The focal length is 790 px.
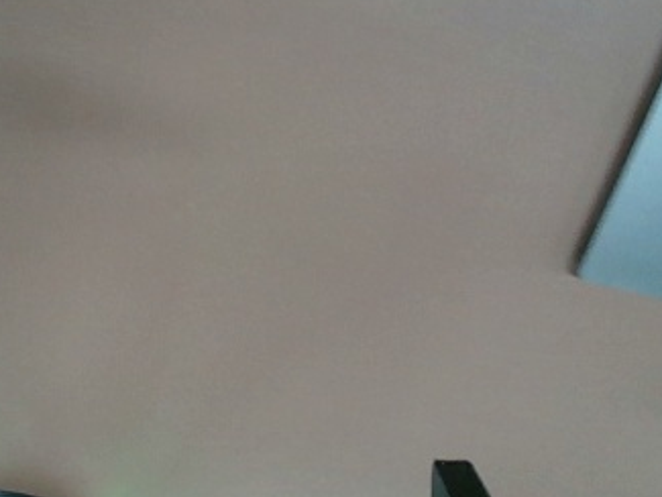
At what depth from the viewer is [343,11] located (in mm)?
522

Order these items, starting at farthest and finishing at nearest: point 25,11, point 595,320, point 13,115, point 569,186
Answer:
1. point 595,320
2. point 569,186
3. point 13,115
4. point 25,11

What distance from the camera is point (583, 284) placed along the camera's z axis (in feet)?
2.086

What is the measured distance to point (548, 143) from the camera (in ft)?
1.899

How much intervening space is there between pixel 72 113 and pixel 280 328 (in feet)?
0.764

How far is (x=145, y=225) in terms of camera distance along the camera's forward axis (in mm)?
583

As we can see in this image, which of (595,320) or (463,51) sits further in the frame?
(595,320)

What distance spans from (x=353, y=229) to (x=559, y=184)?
154 mm

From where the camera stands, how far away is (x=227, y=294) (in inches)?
24.23

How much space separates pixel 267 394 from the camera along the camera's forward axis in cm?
66.2

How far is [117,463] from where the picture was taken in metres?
0.685

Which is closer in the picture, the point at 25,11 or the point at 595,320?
the point at 25,11

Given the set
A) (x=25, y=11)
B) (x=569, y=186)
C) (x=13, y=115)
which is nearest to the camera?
(x=25, y=11)

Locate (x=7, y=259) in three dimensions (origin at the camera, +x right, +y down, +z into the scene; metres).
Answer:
(-0.248, 0.009, 0.586)

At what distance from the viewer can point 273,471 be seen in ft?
2.297

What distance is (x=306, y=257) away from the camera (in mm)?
606

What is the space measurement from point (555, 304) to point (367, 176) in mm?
187

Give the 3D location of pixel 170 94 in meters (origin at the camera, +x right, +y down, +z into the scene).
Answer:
(-0.113, -0.108, 0.538)

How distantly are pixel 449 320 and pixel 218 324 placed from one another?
182 mm

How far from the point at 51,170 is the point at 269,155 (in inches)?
6.27

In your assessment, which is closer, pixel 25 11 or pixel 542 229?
pixel 25 11

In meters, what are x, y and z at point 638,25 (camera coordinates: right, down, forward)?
(0.208, -0.152, 0.544)

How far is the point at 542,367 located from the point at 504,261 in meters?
0.106
